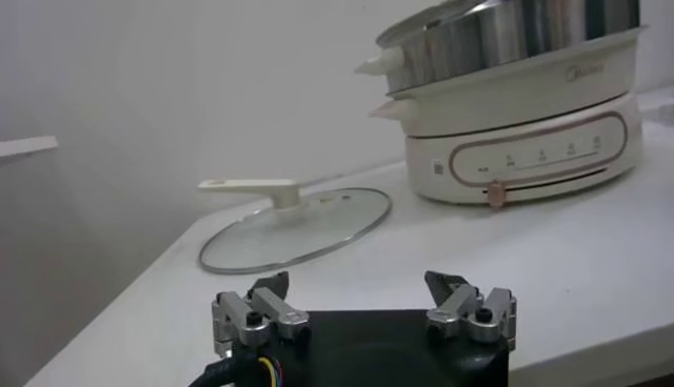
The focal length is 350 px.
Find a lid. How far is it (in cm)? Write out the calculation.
Location: (277, 238)
Edge pixels: (200, 262), (389, 201)
Size in the image = sqrt((389 - 200)**2 + (262 - 201)**2) = 199 px
True size ~ 27.1 cm
Depth = focal length * true size / size in the image = 350 * 27.1 / 199 = 47.7 cm
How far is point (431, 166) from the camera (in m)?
0.415
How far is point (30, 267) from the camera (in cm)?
73.6
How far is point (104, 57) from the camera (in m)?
0.654
